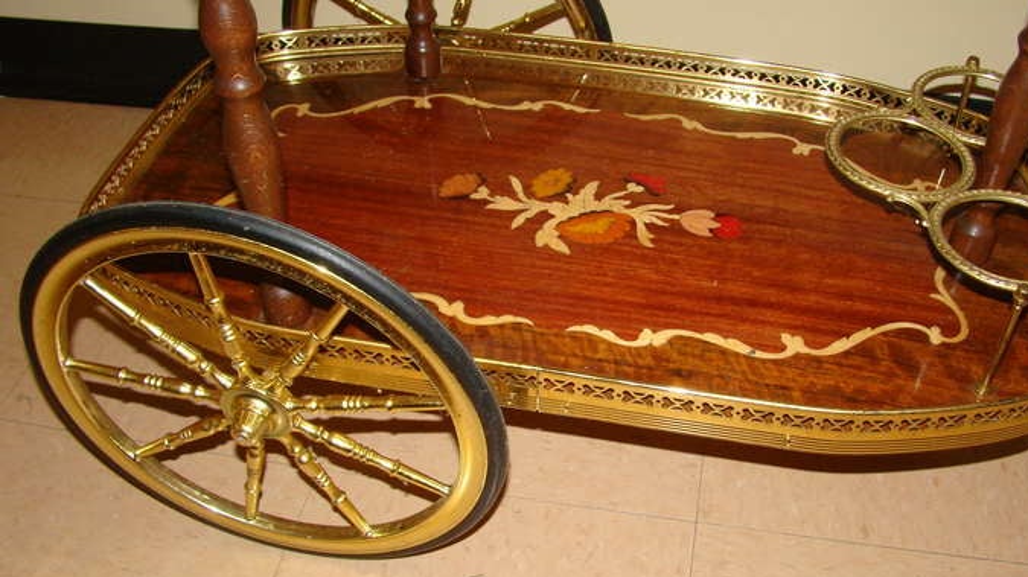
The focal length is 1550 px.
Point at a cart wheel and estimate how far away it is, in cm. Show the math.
Location: (264, 385)
Endpoints: (31, 271), (497, 495)
Size in the image = √((497 − 31)² + (495 − 271)²) = 517 px
True size ≈ 32.4 cm
Depth = focal length × true size ÷ size in the image = 1550 × 32.4 ÷ 517 = 97.1 cm
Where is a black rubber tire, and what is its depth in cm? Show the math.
Location: (308, 253)
Endpoints: (61, 230), (500, 413)
Size in the image = √((500 − 61)² + (413 − 230)²) = 476 px
True size ≈ 26.4 cm
Depth = focal length × true size ÷ size in the image = 1550 × 26.4 ÷ 476 = 86.0 cm
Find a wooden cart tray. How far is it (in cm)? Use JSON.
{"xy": [643, 233], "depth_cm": 102.8}
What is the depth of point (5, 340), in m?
1.204
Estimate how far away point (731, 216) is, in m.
1.047
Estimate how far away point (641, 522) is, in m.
1.106
